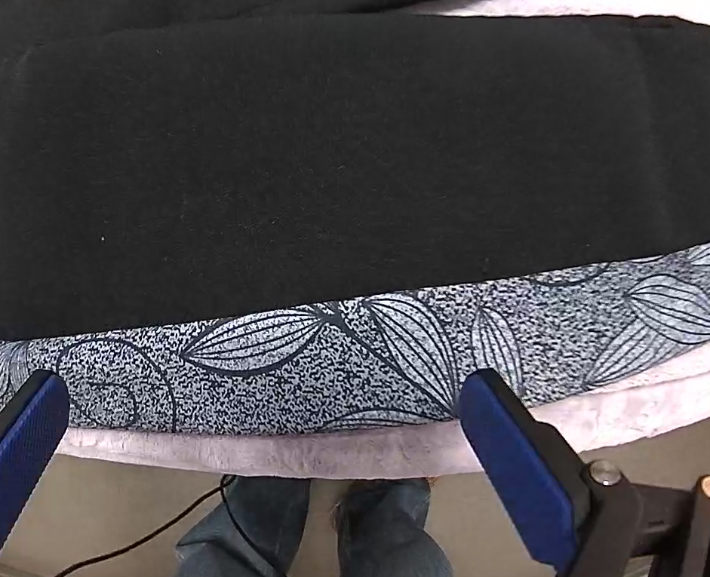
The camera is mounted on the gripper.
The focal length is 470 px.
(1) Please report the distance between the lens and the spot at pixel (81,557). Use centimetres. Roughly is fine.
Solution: Depth: 83 centimetres.
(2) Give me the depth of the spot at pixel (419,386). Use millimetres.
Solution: Depth: 160 millimetres.
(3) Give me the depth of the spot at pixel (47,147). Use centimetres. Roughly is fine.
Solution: Maybe 16 centimetres.
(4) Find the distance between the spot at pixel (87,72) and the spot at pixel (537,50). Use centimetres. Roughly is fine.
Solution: My estimate is 19 centimetres.
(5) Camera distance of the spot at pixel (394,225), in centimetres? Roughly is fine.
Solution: Approximately 16 centimetres.
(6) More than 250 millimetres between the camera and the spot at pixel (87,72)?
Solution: no
